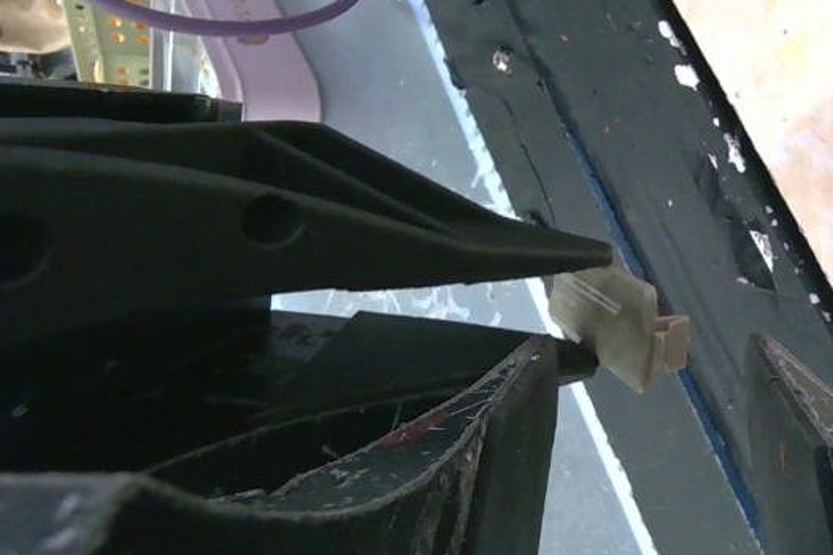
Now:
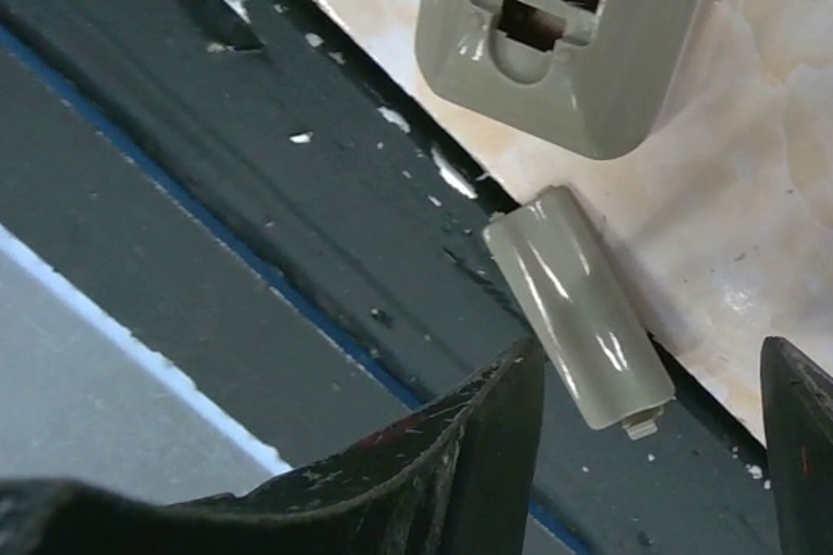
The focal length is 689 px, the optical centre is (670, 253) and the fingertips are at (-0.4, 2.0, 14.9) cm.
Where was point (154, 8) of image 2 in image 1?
[713, 245]
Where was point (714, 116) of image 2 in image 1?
out of view
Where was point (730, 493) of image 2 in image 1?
out of view
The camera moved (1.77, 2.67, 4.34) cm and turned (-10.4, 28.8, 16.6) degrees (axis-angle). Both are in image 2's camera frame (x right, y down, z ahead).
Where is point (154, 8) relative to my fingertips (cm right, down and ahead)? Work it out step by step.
Same point in image 1: (713, 245)
Lens distortion: small
Corrected for the turn = (713, 245) rotated by (10.4, -28.8, -16.6) degrees = (322, 151)
Shift in x = 322 - 154 = 168 px
Pixels from centre = 322 - 670 = -348 px
Depth = (focal length * move right - pixels from centre * move ahead) / shift = (689 * 1.77 - (-348) * 4.34) / 168 = (1219.53 - (-1510.32)) / 168 = 2729.85 / 168 = 16.2 cm
Right of the camera: about -12.3 cm
Down from the camera: about -5.9 cm
From the fingertips = (right, down, depth) - fingertips = (-12.3, -5.9, 16.2) - (-0.4, 2.0, 14.9) = (-11.9, -7.9, 1.3) cm
Is that point where the fingertips would close? no
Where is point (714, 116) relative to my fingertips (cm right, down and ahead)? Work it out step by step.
Same point in image 1: out of view, so can't triangulate
Depth by eye: about 14.0 cm
Right of the camera = (x - centre x) * depth / focal length = (714 - 670) * 14.0 / 689 = 0.9 cm
Down from the camera = (y - centre y) * depth / focal length = (116 - 253) * 14.0 / 689 = -2.8 cm
From the fingertips = (right, down, depth) - fingertips = (0.9, -2.8, 14.0) - (-0.4, 2.0, 14.9) = (1.3, -4.8, -0.9) cm
Is that point where the fingertips would close? no
